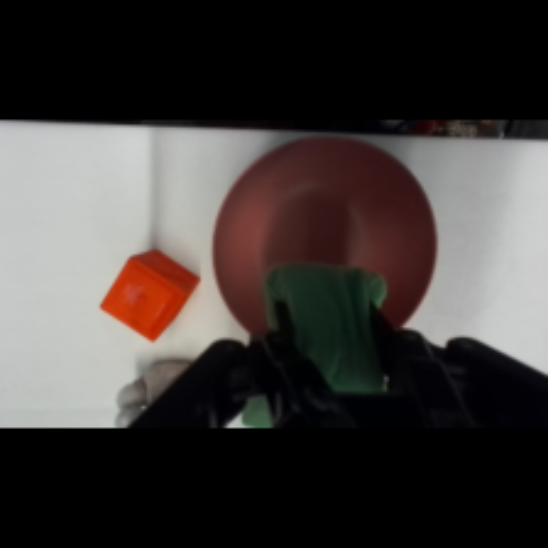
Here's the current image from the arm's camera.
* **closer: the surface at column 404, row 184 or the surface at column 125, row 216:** the surface at column 404, row 184
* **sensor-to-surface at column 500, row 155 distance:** 10.8 inches
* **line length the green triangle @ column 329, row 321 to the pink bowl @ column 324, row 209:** 6.5 inches
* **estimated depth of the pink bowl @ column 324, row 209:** 11.0 inches
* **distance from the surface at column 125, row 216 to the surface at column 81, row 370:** 7.0 inches
